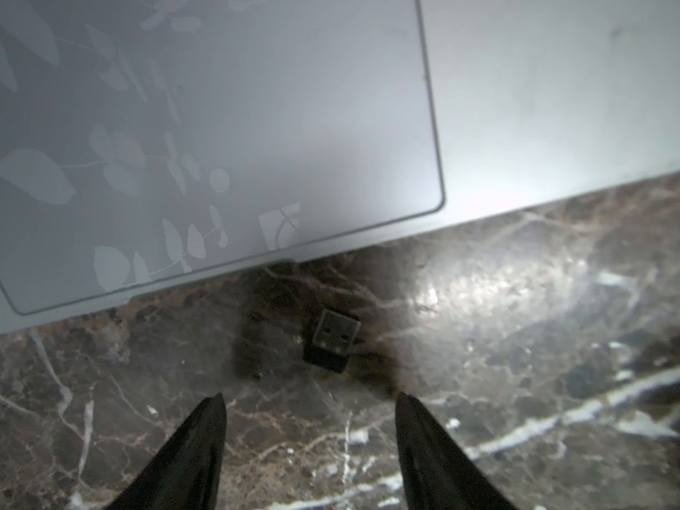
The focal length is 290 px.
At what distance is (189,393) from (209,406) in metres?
0.030

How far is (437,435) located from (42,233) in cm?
12.8

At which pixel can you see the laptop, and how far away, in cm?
(217, 110), 7.0 cm

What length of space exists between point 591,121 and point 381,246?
2.17 inches

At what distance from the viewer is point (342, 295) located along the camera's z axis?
0.093 metres

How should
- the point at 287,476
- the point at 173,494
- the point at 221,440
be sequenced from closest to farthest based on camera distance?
the point at 173,494 → the point at 221,440 → the point at 287,476

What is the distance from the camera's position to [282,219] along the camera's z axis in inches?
3.14

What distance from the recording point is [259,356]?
99 millimetres

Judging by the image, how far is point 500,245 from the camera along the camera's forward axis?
0.290ft

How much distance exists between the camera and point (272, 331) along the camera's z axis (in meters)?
0.096

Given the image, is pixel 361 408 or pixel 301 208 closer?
pixel 301 208

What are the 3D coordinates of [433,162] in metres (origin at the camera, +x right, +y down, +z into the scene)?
(0.023, -0.022, 0.076)

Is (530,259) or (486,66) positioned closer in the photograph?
(486,66)

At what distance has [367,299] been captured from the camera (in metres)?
0.093

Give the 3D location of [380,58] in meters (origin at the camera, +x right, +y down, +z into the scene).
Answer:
(0.009, -0.043, 0.067)

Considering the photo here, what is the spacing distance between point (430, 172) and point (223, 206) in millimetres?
57

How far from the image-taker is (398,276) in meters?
0.091

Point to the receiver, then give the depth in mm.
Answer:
[333,340], 94 mm

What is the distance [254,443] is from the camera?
11.2 centimetres
